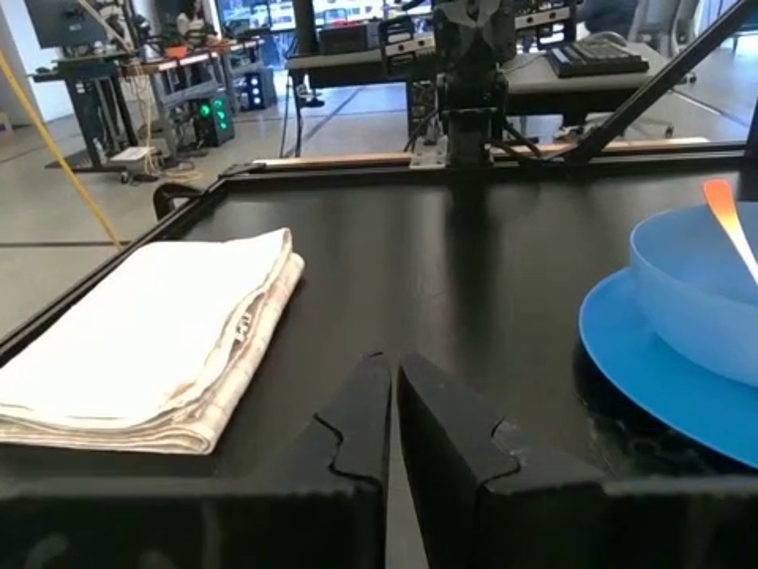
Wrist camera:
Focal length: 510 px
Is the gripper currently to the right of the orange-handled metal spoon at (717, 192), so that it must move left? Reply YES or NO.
NO
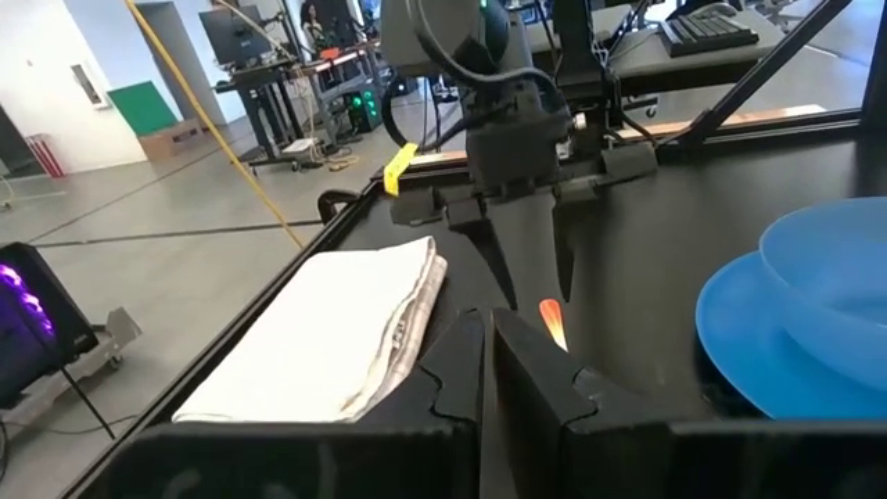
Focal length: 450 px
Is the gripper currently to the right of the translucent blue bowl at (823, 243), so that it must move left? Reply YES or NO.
NO
